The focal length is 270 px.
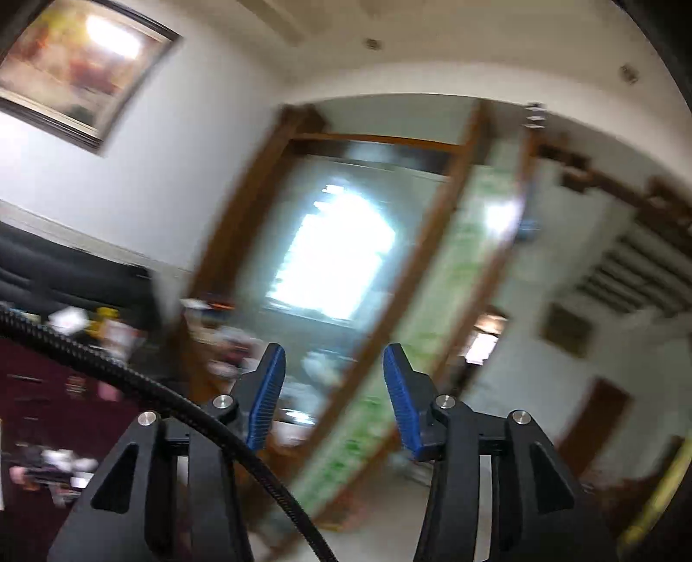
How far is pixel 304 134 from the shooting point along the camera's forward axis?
1.565 metres

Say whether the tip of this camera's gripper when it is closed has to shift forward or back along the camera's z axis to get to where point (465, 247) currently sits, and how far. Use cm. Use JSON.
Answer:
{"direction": "forward", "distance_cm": 66.7}

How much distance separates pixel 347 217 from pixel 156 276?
1559 millimetres

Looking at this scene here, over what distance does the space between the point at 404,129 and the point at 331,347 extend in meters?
1.597

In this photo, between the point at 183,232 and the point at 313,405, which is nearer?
the point at 313,405

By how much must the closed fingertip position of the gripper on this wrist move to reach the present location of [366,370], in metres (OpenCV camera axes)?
(0.115, 0.262, 0.766)

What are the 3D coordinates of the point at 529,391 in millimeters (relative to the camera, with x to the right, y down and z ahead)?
(2491, 1352, 2495)

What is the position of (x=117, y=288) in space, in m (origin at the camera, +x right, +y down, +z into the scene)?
(-1.476, 0.030, 1.393)

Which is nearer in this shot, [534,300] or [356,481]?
[356,481]

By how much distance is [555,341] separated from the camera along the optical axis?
2.449 m

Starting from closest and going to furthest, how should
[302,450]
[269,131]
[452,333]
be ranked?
1. [452,333]
2. [302,450]
3. [269,131]

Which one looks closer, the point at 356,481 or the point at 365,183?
the point at 356,481

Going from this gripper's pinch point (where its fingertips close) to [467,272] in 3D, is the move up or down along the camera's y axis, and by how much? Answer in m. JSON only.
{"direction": "up", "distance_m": 0.076}

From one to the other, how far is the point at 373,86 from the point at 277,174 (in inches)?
34.86

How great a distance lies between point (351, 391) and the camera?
2.966ft

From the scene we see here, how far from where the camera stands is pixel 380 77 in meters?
1.213

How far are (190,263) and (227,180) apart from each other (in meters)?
0.727

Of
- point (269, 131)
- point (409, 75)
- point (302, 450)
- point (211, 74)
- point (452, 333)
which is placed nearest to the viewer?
point (452, 333)

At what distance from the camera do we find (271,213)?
5.941 feet

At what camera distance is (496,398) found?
8.860 ft

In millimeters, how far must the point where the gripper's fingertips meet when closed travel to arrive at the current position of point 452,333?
746

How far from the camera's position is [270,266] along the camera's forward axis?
195.7 centimetres

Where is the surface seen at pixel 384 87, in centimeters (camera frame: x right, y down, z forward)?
(29.0, -110.7, 118.0)

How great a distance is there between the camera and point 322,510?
880 mm

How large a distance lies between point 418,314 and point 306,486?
36.28 inches

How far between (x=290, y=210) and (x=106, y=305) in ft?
4.961

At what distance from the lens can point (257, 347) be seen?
140.4 cm
